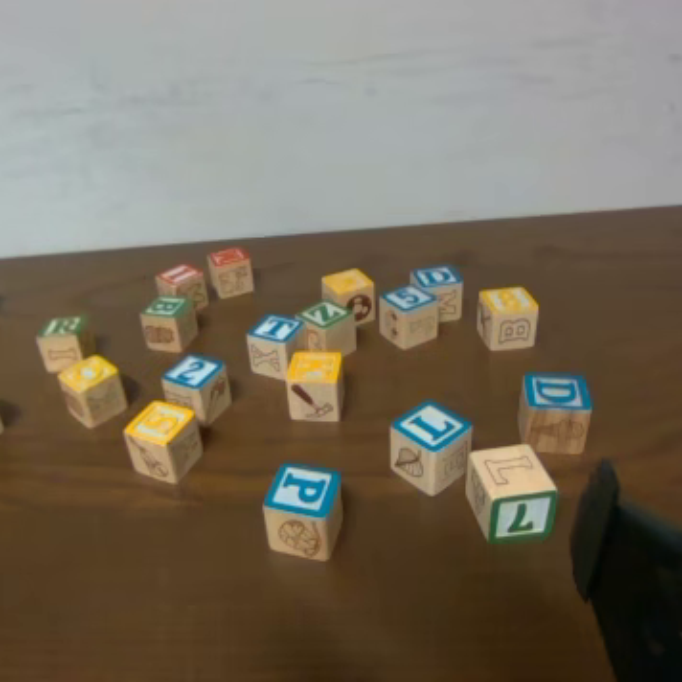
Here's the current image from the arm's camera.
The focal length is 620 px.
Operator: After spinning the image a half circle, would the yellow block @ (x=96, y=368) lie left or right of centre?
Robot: right
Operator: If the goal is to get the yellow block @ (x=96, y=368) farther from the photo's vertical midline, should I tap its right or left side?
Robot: right
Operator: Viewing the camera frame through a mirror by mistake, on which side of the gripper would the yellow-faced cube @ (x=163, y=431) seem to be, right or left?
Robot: right
